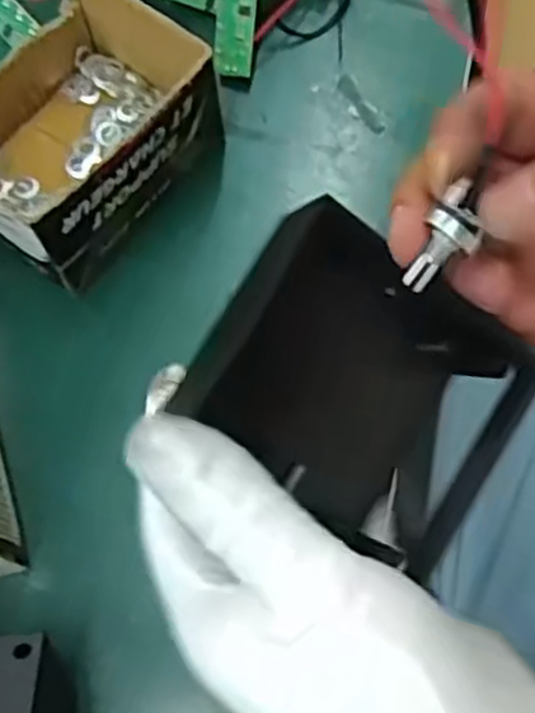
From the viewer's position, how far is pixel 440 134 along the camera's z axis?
0.229m

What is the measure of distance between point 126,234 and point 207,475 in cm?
18.2

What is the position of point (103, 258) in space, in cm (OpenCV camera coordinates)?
(-6.7, -3.9, 35.5)

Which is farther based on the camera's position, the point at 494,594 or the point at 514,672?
the point at 494,594

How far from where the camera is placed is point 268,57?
400 millimetres

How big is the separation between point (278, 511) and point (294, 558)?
0.042 feet

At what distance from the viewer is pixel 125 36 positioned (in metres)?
0.371

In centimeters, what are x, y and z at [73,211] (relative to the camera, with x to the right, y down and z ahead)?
(-7.1, -5.2, 32.2)

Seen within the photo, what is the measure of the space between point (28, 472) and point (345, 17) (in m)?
0.255

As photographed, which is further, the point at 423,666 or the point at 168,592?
the point at 168,592

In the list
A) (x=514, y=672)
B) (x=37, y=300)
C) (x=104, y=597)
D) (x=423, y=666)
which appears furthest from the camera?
(x=37, y=300)

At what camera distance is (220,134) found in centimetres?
37.3

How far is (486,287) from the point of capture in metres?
0.229

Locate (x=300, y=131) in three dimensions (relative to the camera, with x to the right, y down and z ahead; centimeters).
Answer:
(1.6, -9.9, 38.1)

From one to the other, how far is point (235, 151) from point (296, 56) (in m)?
0.060

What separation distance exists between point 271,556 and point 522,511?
273 millimetres

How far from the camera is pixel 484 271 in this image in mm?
229

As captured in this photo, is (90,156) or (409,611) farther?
(90,156)

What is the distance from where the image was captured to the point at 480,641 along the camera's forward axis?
22.9 centimetres

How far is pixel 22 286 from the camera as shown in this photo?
1.144ft

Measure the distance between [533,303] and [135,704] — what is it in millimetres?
200

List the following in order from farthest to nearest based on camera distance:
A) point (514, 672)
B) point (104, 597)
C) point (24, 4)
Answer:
point (24, 4) → point (104, 597) → point (514, 672)

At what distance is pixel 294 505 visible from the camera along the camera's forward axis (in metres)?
0.208
